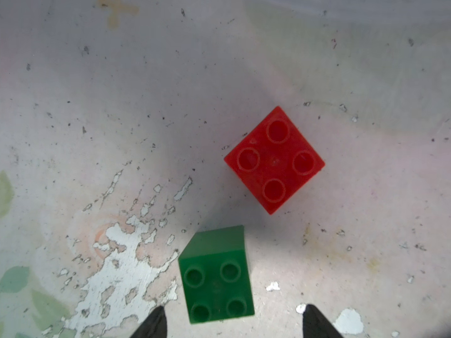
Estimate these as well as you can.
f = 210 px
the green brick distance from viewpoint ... 0.10 m
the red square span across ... 0.03 m
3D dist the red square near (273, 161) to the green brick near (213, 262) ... 0.05 m
